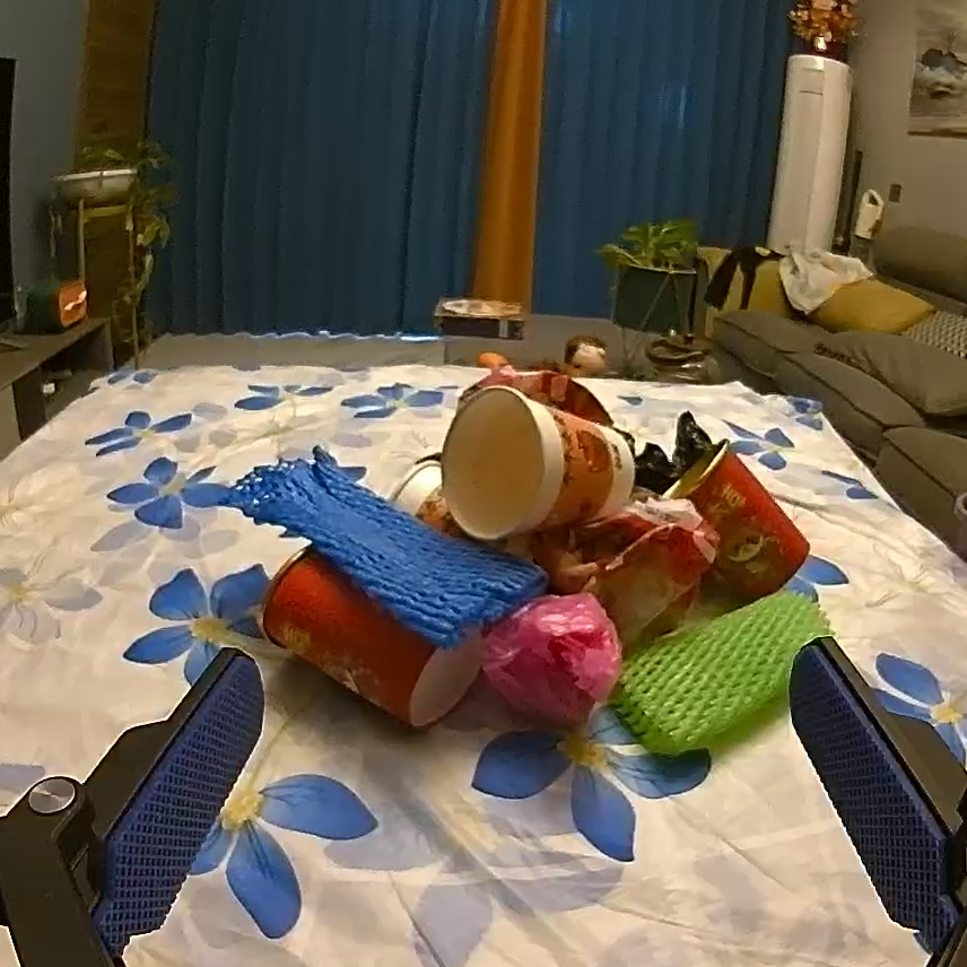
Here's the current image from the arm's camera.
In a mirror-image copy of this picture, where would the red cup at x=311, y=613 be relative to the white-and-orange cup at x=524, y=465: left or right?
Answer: right
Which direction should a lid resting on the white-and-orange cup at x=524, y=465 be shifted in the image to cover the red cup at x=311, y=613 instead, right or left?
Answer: left
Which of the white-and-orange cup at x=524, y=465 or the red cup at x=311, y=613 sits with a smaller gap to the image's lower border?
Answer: the red cup
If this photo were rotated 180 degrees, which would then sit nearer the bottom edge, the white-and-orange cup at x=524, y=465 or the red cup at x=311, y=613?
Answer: the white-and-orange cup
